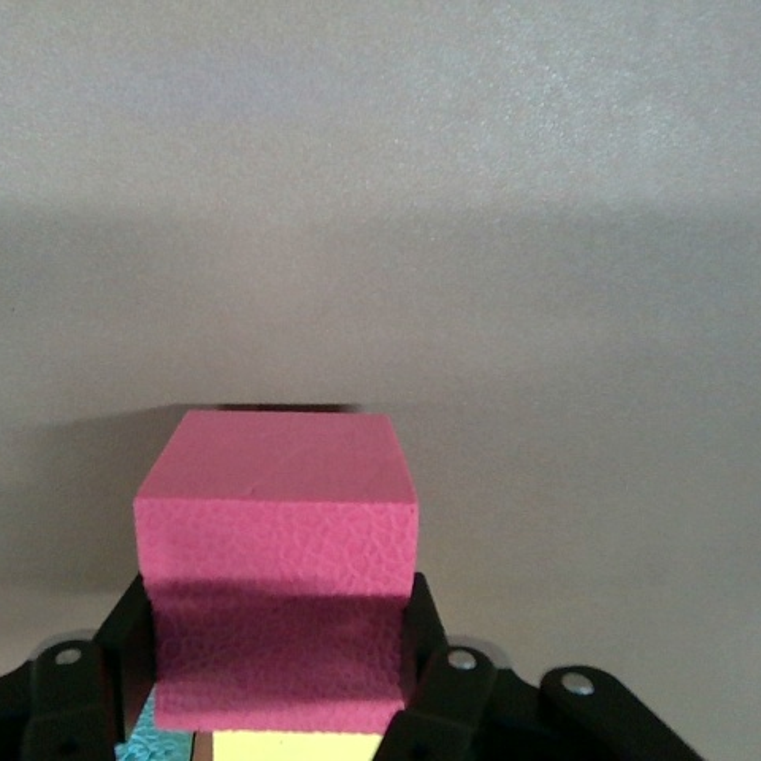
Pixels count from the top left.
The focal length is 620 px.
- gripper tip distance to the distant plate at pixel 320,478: Distant plate not found
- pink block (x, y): 278,476
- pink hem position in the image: Not in view
